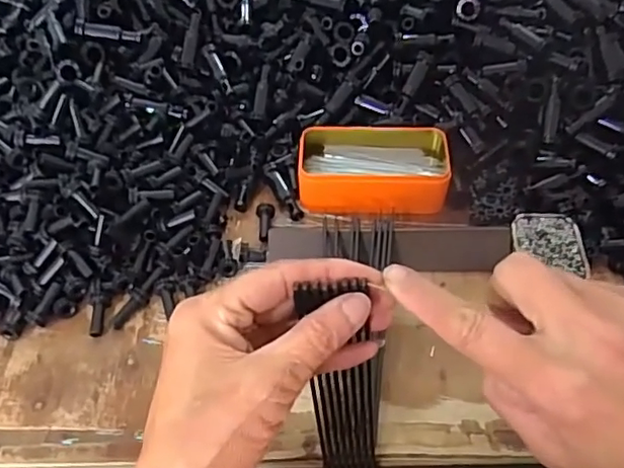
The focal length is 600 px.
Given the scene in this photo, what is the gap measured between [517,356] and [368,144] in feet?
1.366

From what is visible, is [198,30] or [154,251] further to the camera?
[198,30]

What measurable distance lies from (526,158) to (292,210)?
23.6 centimetres

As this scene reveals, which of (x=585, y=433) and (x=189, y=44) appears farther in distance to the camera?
(x=189, y=44)

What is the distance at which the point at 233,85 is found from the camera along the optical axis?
2.185 ft

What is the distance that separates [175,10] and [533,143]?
41.7cm

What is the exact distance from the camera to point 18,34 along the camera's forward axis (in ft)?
2.096

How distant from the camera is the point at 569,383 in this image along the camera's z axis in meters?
0.217

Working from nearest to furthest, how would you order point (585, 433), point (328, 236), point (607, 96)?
point (585, 433)
point (328, 236)
point (607, 96)

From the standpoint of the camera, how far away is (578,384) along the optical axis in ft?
0.708

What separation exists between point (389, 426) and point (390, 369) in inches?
1.99

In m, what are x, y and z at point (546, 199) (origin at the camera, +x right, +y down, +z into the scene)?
(0.219, -0.032, 0.557)

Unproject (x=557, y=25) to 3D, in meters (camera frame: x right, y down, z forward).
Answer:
(0.262, -0.220, 0.646)

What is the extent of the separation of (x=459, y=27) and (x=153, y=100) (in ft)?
1.064

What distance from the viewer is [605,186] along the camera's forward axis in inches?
22.19

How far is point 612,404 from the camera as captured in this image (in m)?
0.214

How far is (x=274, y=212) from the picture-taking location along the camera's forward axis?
58.8 cm

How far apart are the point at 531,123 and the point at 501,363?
0.448 m

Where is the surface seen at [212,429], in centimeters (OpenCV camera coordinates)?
(-3.9, 7.8, 23.8)

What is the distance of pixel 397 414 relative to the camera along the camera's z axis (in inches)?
18.12

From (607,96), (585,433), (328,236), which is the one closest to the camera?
(585,433)

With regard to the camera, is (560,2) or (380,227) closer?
(380,227)

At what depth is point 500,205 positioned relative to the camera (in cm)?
58.0
